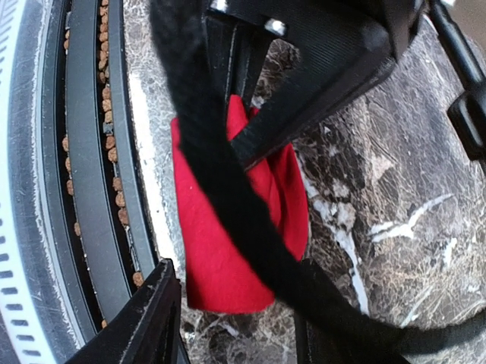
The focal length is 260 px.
Current distance from fingertips to the red fabric sock, in inches?
Answer:
0.5
